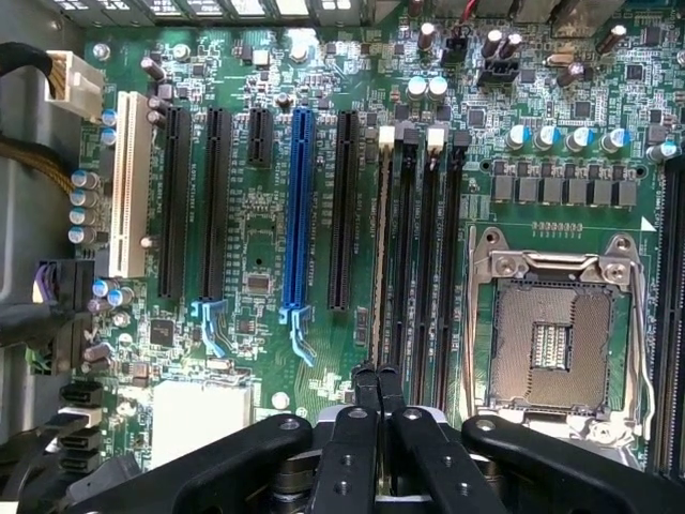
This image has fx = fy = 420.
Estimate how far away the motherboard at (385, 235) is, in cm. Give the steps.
True size ≈ 27.1 cm
Edge pixels: (70, 235), (659, 235)
Size in the image = 659 − 70 = 589 px
Depth = focal length × true size ÷ size in the image = 420 × 27.1 ÷ 589 = 19.3 cm
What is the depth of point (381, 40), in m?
0.195
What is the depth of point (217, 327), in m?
0.201
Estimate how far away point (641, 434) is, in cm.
18.1
